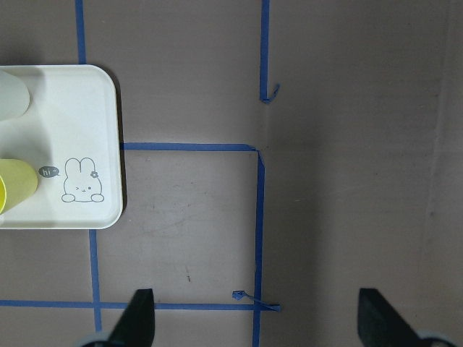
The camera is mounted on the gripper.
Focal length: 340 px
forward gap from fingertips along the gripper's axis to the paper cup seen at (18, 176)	26 cm
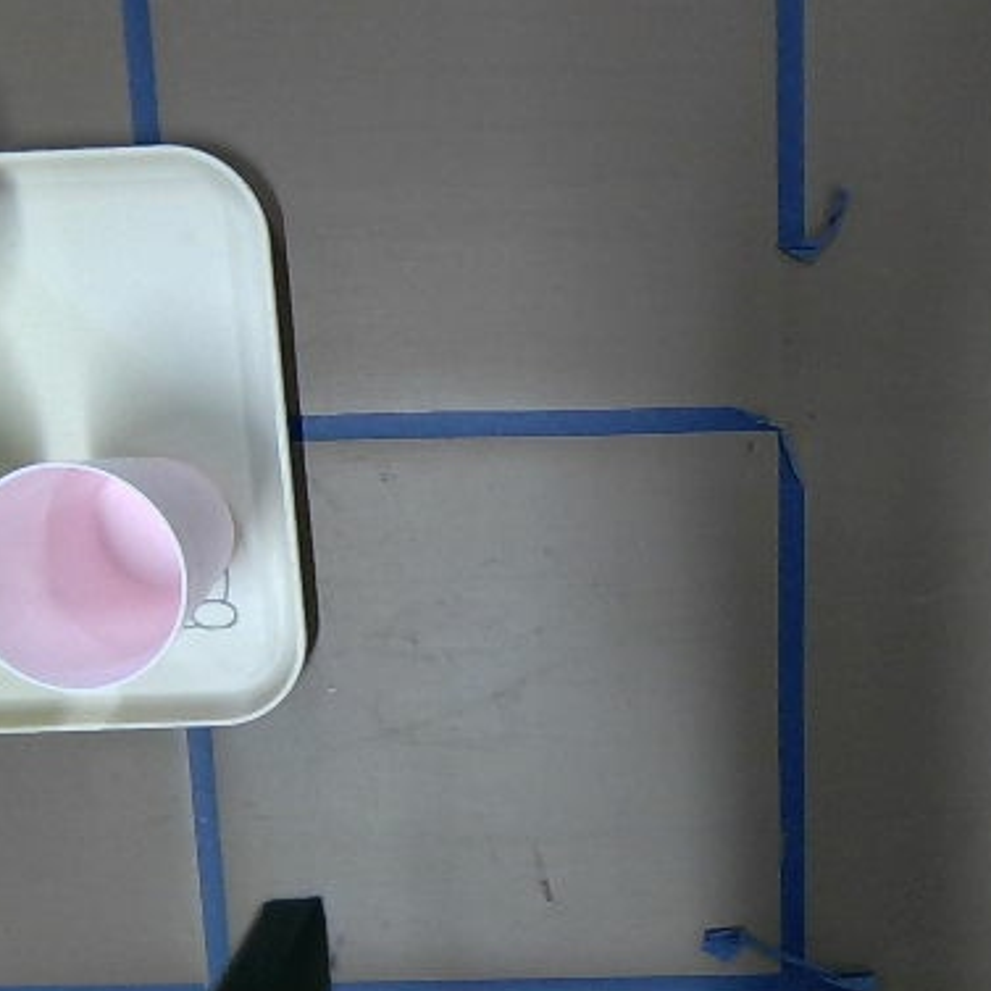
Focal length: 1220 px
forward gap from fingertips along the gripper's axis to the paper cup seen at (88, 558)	31 cm
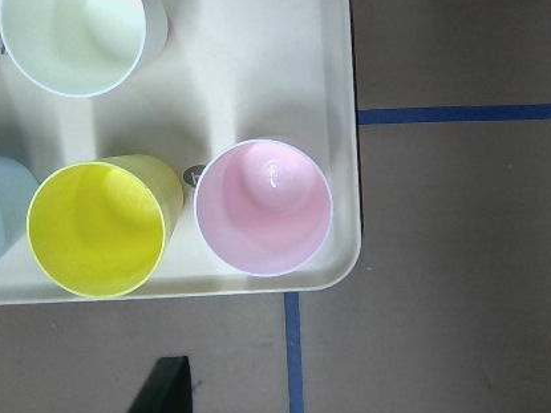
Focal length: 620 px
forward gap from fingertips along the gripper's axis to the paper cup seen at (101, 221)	23 cm
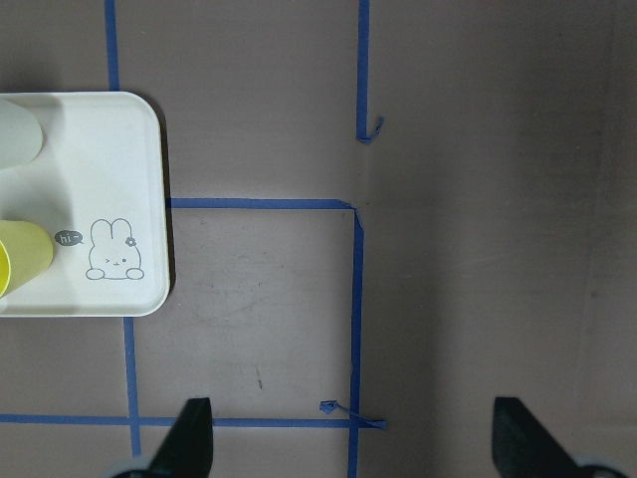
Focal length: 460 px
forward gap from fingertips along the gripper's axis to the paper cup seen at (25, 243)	26 cm
